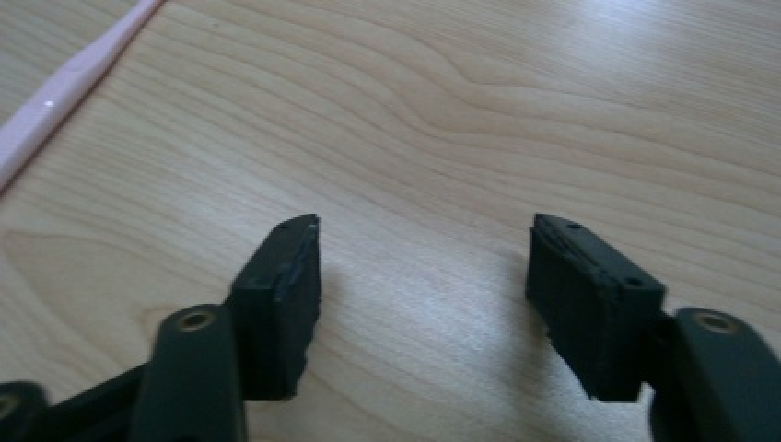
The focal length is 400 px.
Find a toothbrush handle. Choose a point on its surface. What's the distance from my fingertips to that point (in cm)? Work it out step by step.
Where the fingertips would meet: at (421, 244), depth ~ 11.2 cm
Toothbrush handle: at (67, 83), depth ~ 14.8 cm
Ahead = object depth - fingertip depth = 14.8 - 11.2 = 3.6 cm
Right of the fingertips ~ -12.9 cm
Down from the fingertips ~ -5.8 cm
Distance = sqrt(ahead**2 + right**2 + down**2) = sqrt(3.6**2 + (-12.9)**2 + (-5.8)**2) = 14.6 cm
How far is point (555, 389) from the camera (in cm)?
9.9
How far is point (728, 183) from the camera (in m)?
0.123
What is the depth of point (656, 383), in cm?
6.5
